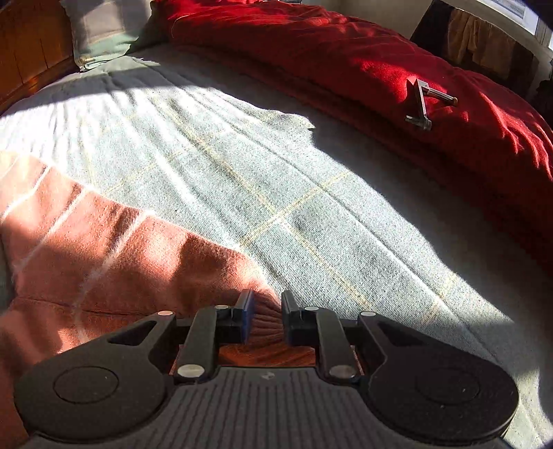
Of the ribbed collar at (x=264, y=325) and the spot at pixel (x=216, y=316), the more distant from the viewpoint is the ribbed collar at (x=264, y=325).
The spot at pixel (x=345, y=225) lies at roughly 226 mm from the camera.
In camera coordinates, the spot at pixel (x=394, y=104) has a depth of 293 mm.
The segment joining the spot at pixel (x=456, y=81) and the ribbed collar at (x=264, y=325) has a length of 563 mm.
